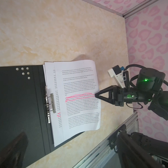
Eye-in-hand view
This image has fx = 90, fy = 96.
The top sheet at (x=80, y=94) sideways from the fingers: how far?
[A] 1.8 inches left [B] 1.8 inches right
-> B
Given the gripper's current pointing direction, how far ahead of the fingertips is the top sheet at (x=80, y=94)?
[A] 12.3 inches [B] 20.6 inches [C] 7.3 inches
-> A
